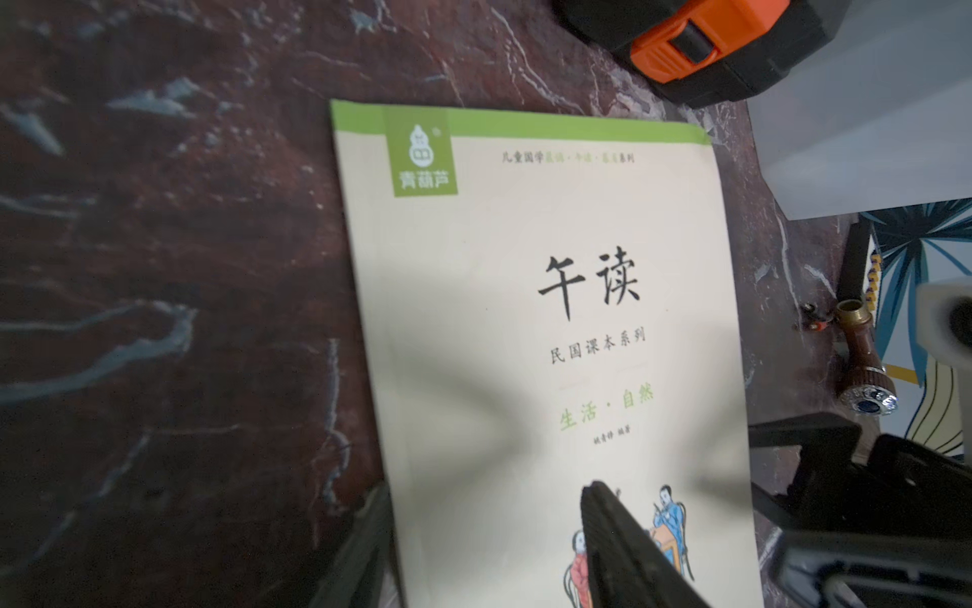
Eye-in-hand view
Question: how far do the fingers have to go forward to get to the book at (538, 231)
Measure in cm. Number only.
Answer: 5.5

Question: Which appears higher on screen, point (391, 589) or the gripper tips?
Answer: the gripper tips

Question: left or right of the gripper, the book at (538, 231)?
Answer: right

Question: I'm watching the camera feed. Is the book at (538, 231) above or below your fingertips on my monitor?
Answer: above

